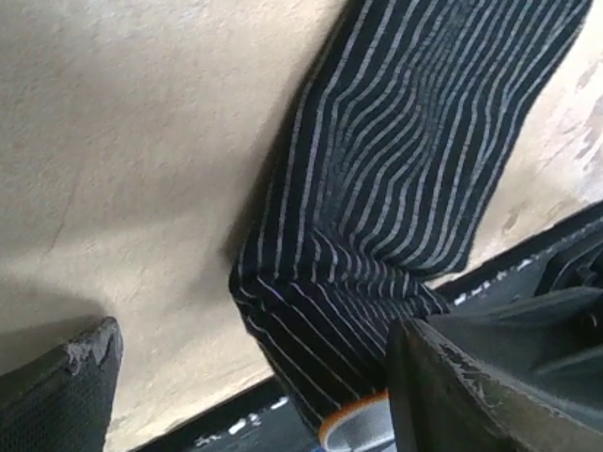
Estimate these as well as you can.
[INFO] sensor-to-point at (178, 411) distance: 20 centimetres
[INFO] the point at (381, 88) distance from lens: 16 centimetres
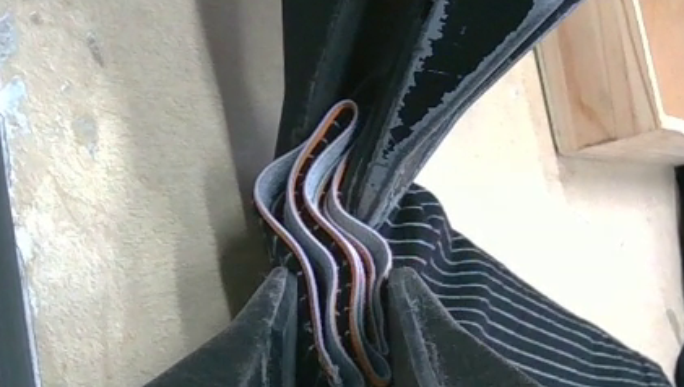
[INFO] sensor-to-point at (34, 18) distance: 15 centimetres
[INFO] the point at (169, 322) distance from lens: 16 centimetres
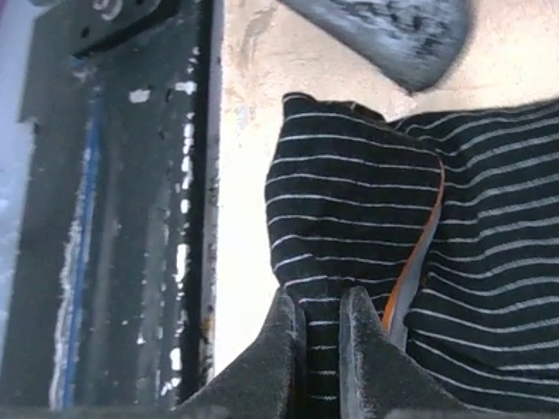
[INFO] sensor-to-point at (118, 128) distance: 28 centimetres
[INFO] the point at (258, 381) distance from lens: 9 centimetres
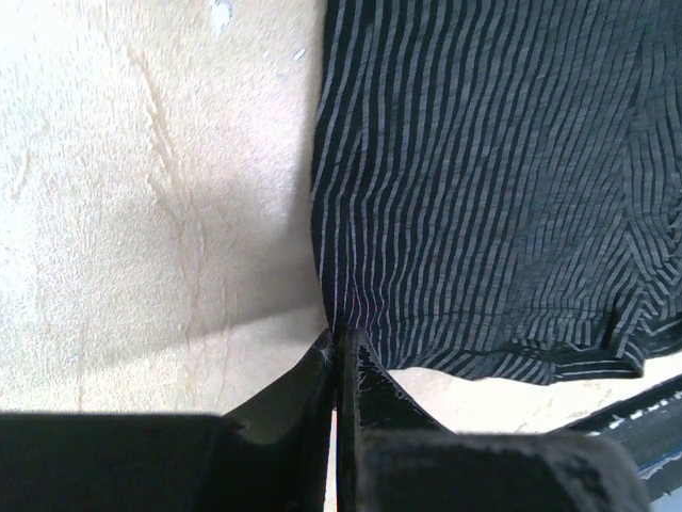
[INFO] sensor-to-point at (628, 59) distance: 17 centimetres
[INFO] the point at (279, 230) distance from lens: 15 centimetres
